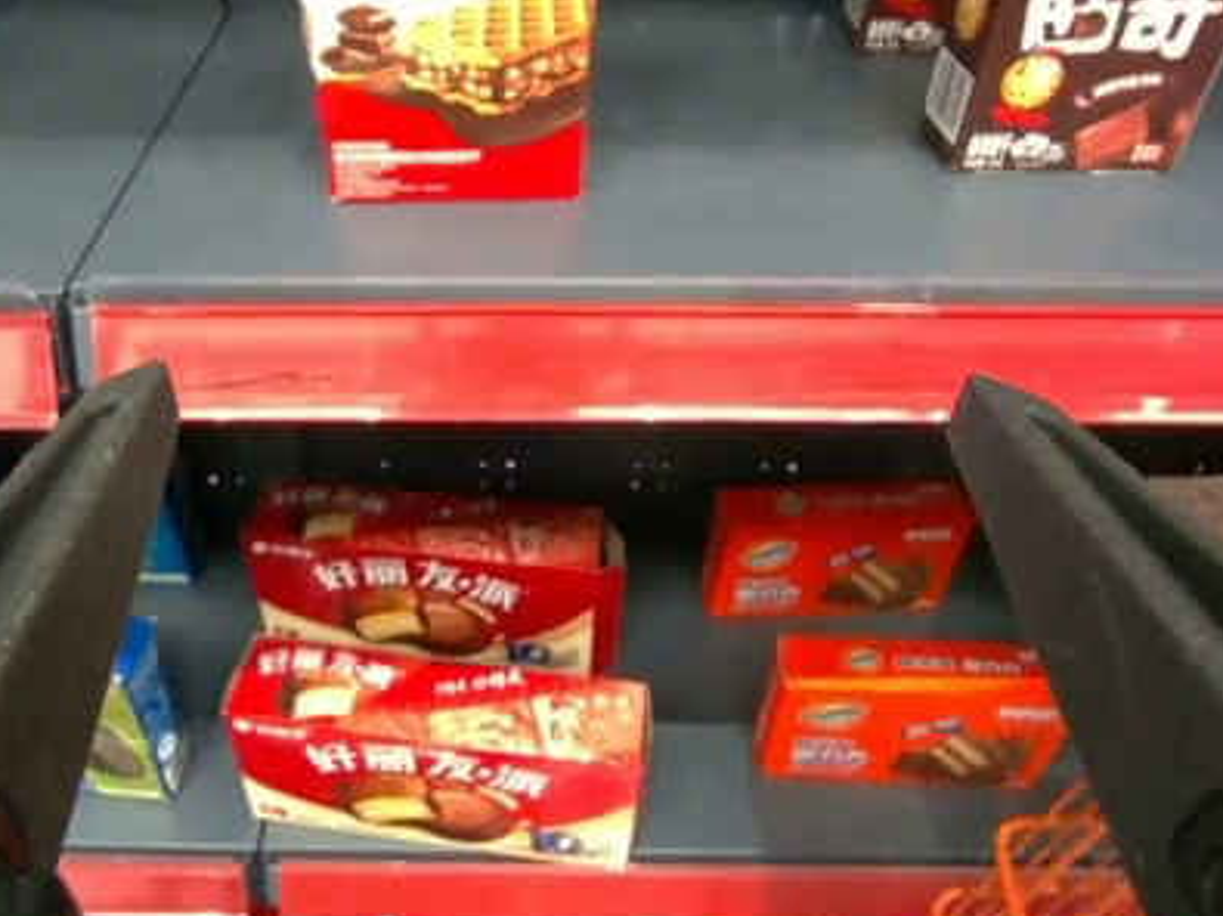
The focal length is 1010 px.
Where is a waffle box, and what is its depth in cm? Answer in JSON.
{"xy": [397, 744], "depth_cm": 54.9}
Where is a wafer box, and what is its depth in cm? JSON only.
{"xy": [893, 710], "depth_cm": 58.8}
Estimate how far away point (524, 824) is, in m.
0.577
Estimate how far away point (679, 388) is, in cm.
33.8
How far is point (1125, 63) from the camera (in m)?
0.369
